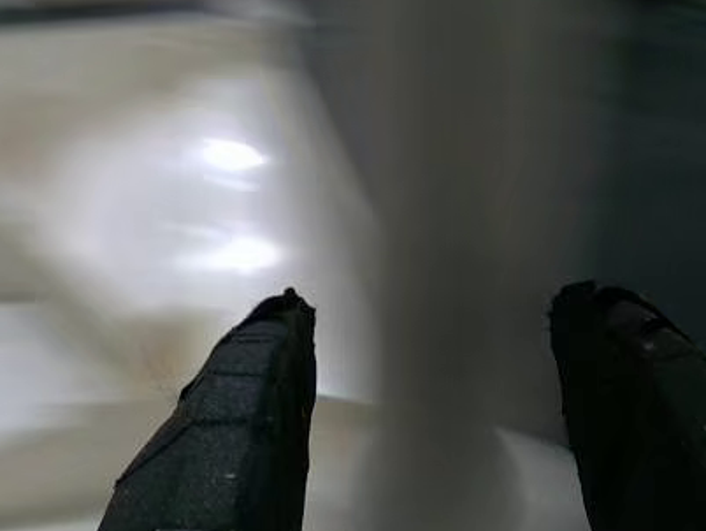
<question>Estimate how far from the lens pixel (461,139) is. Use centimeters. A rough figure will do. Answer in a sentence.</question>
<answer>Along the camera's viewing axis, pixel (461,139) is 9 cm out.</answer>
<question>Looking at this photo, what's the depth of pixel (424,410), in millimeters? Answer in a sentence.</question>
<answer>The camera is separated from pixel (424,410) by 102 mm.</answer>
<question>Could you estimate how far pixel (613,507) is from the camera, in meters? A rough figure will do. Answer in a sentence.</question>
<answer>The z-distance from the camera to pixel (613,507) is 0.08 m.</answer>
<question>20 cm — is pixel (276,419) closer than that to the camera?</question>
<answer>yes</answer>
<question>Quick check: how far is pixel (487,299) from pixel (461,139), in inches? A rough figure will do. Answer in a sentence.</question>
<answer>A string stretched from pixel (487,299) to pixel (461,139) would measure 1 in.</answer>
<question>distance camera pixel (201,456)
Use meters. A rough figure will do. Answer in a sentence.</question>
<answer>Pixel (201,456) sits 0.07 m from the camera.</answer>
